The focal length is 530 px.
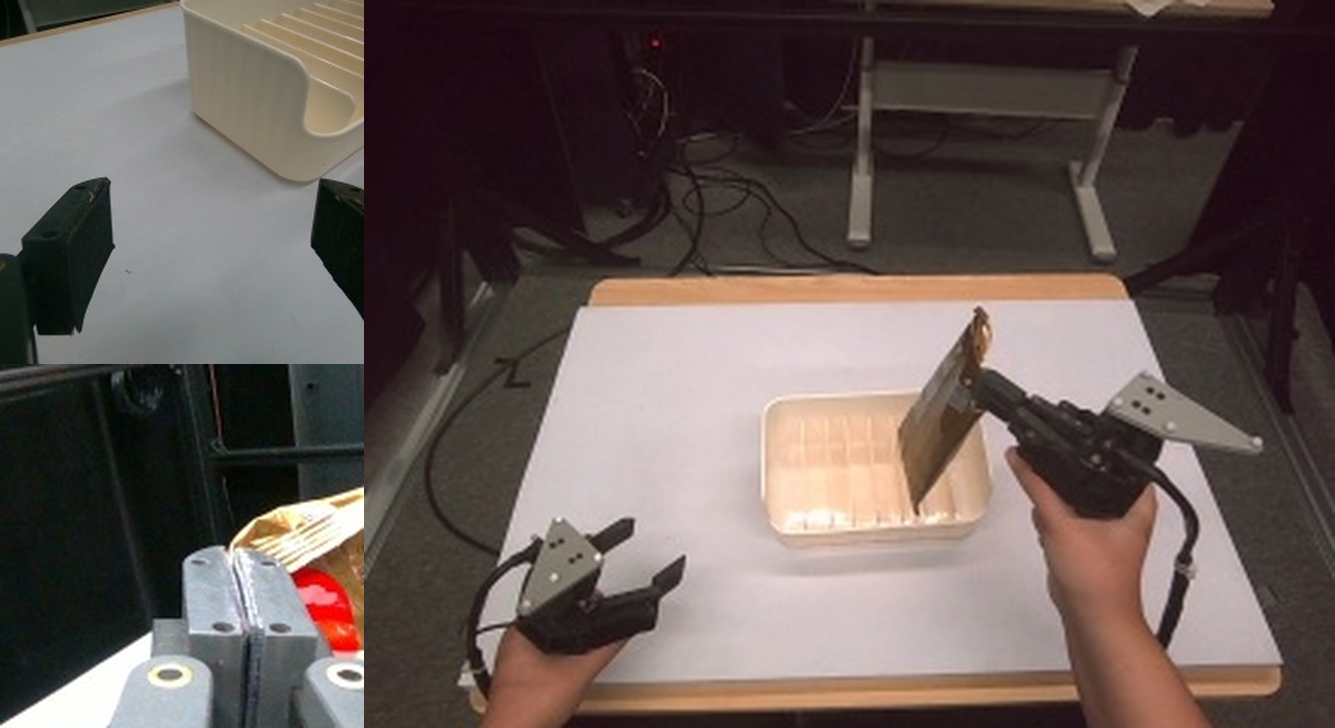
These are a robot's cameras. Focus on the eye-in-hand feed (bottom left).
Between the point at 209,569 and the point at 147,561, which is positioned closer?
the point at 209,569

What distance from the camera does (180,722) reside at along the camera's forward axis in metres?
0.06

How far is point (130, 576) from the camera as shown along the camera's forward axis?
56.15 inches

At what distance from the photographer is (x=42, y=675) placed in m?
1.25

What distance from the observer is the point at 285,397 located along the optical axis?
4.714ft

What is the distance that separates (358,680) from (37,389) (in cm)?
123.0

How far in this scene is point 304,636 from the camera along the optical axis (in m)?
0.08

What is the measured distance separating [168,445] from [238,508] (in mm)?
305

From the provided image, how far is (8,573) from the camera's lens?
3.861 feet

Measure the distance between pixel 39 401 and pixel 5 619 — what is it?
499mm

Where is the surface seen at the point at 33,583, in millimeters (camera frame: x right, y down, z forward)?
(-345, 88, 1221)

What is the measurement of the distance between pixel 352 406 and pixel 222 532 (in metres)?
0.51

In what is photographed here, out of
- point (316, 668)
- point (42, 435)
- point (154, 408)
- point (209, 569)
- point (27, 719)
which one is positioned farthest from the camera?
point (154, 408)

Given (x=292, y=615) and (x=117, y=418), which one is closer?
(x=292, y=615)

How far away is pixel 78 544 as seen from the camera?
130.5cm

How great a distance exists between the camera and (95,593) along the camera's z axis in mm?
1347

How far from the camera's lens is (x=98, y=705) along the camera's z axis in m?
0.58

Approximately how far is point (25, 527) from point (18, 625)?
8.75 inches

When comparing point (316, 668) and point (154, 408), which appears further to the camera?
point (154, 408)

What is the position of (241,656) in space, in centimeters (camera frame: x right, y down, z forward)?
(0.9, 1.7, 8.1)

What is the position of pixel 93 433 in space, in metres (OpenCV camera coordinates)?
(-0.219, -0.278, 1.322)

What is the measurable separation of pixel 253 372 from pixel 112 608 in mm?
735

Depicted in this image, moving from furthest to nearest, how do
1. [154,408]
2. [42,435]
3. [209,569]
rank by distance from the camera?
1. [154,408]
2. [42,435]
3. [209,569]
